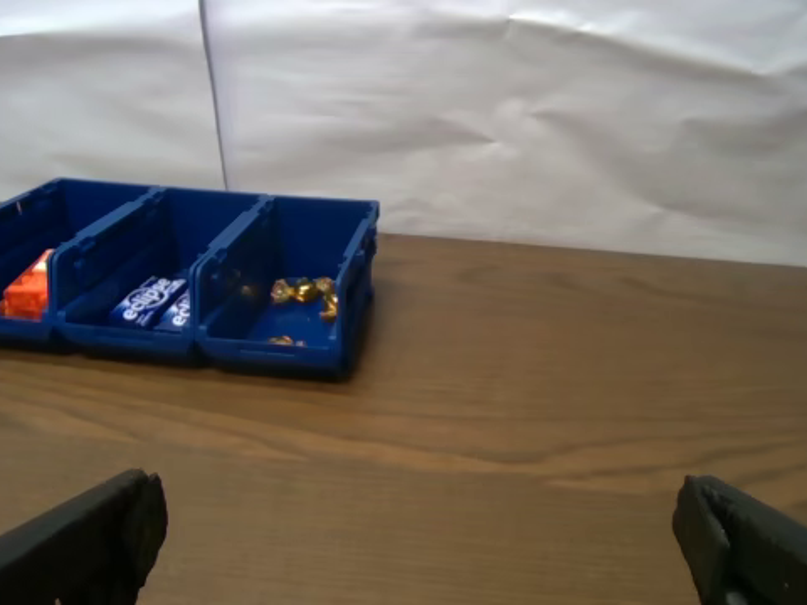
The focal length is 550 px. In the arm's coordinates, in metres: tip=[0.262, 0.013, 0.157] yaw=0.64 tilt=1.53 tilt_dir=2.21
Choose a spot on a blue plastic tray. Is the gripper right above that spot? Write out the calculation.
Blue plastic tray: at (128, 234)
Spot straight below the gripper: below the picture
Error right in the picture ~ -0.237 m
Error up in the picture ~ 0.328 m
Picture right, in the arm's axes = (cos(yaw), sin(yaw)) = (cos(0.64), sin(0.64)) = (0.802, 0.597)
Picture up, in the arm's axes = (-sin(yaw), cos(yaw)) = (-0.597, 0.802)
Move = error right * picture right + error up * picture up = -0.237 * (0.802, 0.597) + 0.328 * (-0.597, 0.802) = (-0.386, 0.122) m
Target = tip + move = (0.262, 0.013) + (-0.386, 0.122) = (-0.124, 0.135) m
Distance to move = sqrt((-0.386)**2 + 0.122**2) = 0.405 m
Lined up (within 0.02 m)? 0.405 >= 0.02, so no
